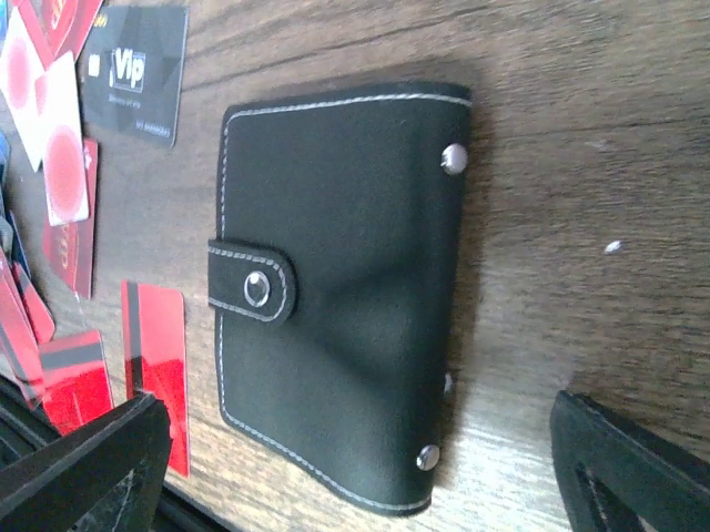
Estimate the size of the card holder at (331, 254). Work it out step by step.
Physical size ≈ 10.5 cm
Edges: (311, 476), (348, 90)
Size in pixels = sqrt((348 - 311)^2 + (476 - 90)^2) = 388 px
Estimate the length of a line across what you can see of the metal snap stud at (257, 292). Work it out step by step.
Physical size ≈ 1.1 cm
Edges: (257, 270), (257, 307)
Size in pixels = 307 - 270 = 37 px
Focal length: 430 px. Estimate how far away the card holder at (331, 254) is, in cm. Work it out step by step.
Depth = focal length * physical size / size in pixels = 430 * 10.5 / 388 = 11.6 cm
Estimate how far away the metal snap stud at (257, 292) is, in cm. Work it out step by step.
Depth = focal length * physical size / size in pixels = 430 * 1.1 / 37 = 12.8 cm
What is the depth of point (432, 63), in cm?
10.9
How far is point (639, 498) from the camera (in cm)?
6.2
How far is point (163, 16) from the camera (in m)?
0.174
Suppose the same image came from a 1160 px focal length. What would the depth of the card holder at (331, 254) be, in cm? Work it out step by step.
Depth = focal length * physical size / size in pixels = 1160 * 10.5 / 388 = 31.4 cm
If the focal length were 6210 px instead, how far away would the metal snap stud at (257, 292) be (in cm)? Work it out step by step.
Depth = focal length * physical size / size in pixels = 6210 * 1.1 / 37 = 184.6 cm
